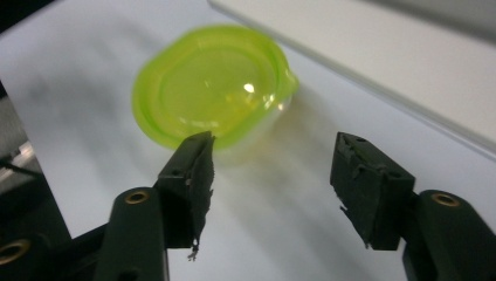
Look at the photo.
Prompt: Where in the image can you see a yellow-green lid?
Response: (211, 82)

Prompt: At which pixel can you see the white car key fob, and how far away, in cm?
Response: I can't see the white car key fob here.

